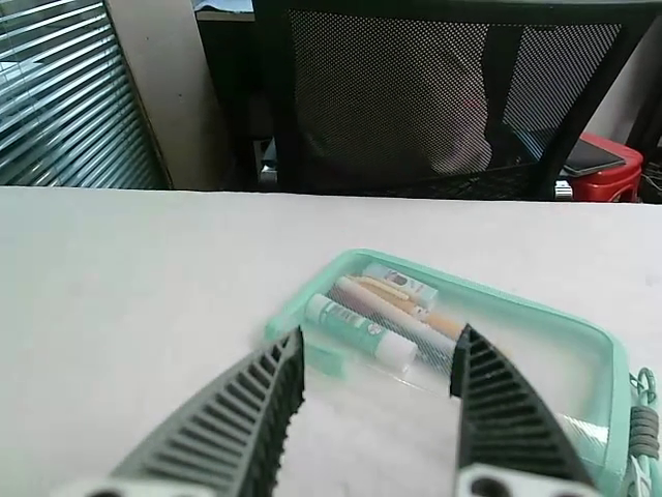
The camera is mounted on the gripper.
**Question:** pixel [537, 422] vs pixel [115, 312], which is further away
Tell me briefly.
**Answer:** Farther: pixel [115, 312]

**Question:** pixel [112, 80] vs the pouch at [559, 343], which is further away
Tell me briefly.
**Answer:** Farther: pixel [112, 80]

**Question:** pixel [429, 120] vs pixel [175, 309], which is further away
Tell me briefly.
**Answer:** Farther: pixel [429, 120]

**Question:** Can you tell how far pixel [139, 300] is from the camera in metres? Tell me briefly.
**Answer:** Maybe 0.370 m.

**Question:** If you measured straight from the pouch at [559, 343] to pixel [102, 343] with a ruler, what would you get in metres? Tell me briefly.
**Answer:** Straight line: 0.317 m.

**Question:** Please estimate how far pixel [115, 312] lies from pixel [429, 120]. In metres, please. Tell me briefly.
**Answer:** Roughly 0.474 m in a straight line.

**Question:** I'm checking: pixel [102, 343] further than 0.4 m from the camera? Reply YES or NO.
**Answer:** NO

